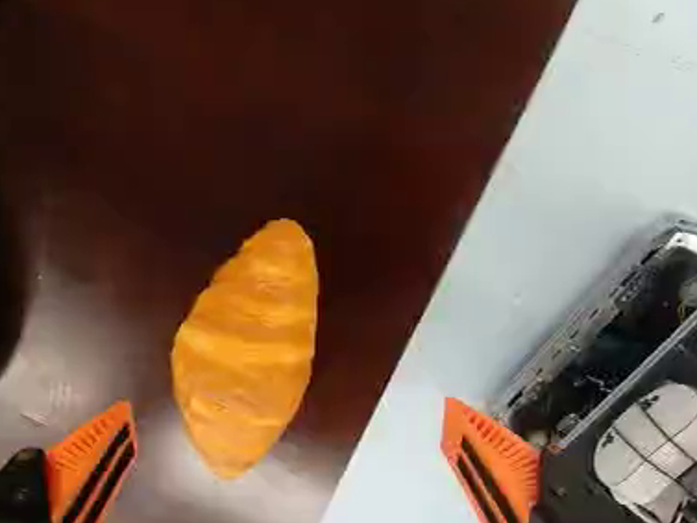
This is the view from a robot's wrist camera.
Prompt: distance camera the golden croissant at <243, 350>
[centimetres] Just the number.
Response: 19

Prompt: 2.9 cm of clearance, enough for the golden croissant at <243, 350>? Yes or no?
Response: no

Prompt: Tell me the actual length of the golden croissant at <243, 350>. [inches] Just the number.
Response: 4

